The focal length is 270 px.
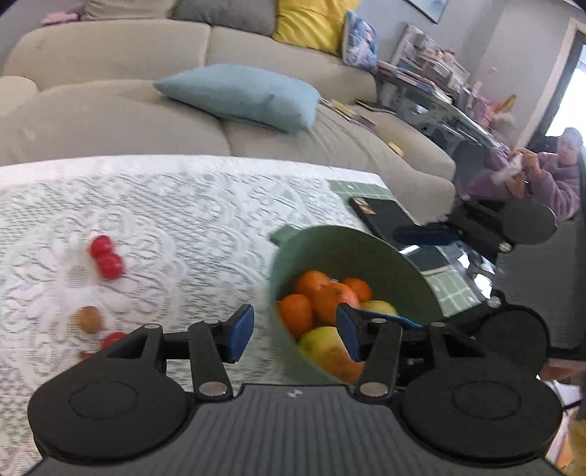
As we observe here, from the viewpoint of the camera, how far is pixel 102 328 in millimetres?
206

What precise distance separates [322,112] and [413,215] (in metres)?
0.53

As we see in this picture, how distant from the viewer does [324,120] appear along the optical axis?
34.99 inches

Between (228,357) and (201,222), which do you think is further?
(201,222)

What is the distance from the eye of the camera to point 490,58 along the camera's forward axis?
1486mm

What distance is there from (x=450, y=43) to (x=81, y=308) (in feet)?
7.94

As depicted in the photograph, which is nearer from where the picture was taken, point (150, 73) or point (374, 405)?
point (374, 405)

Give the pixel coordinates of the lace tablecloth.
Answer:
(165, 220)

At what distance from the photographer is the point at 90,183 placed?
13.17 inches

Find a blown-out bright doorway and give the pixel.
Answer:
[570, 103]

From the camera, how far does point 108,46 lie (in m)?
0.67

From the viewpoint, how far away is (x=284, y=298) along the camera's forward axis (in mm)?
271

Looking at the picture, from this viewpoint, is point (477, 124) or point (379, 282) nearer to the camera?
point (379, 282)

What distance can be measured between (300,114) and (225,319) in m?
0.56

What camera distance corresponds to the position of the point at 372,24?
1.20 m

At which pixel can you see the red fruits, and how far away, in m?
(106, 256), 0.239 m

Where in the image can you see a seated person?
(542, 172)

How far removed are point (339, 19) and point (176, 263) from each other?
4.753 ft

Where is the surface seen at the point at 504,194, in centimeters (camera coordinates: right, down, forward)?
(110.4, -26.0, 110.5)

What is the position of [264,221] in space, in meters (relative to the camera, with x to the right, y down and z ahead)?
(-0.044, -0.034, 0.407)

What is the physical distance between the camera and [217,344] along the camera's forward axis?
3.80 inches
